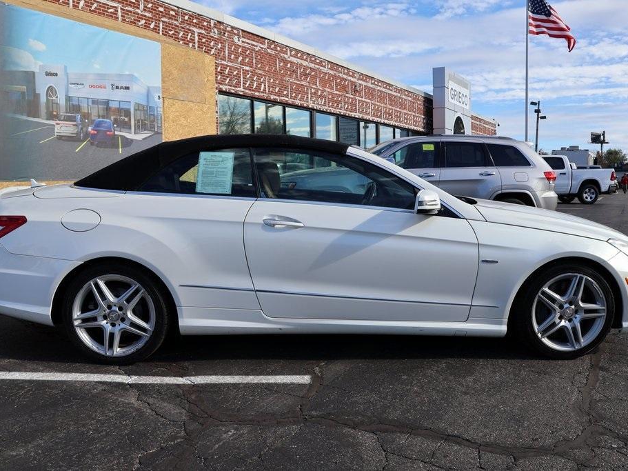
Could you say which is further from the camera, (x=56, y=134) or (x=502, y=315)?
(x=56, y=134)

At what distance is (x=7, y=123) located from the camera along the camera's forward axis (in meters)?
9.32

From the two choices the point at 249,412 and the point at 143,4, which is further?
the point at 143,4

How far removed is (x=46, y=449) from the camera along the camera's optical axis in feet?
10.2

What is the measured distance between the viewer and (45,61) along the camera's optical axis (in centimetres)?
972

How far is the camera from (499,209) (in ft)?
15.1

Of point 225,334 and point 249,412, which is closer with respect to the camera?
point 249,412

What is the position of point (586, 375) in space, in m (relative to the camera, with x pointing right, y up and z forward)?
(1.80, -0.92, 4.19)

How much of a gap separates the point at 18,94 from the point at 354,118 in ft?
44.6

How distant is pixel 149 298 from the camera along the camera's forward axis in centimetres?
425

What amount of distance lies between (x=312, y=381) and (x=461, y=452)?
121 centimetres

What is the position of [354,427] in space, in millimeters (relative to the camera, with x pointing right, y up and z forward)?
(218, -1026, 3397)

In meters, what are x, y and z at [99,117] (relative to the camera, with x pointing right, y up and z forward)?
(-3.62, 1.99, 10.68)

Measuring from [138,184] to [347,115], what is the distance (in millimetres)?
17140

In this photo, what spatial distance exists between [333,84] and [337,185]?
631 inches

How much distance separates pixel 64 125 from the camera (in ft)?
33.4

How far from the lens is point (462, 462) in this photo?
3.02 meters

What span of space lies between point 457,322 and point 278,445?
1.69 m

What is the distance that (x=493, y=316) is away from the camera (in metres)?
4.32

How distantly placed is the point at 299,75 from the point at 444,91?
45.2 ft

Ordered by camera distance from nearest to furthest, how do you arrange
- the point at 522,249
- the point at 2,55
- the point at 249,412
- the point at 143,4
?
the point at 249,412 < the point at 522,249 < the point at 2,55 < the point at 143,4

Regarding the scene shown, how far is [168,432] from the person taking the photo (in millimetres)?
3332

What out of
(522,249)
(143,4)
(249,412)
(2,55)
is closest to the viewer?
(249,412)
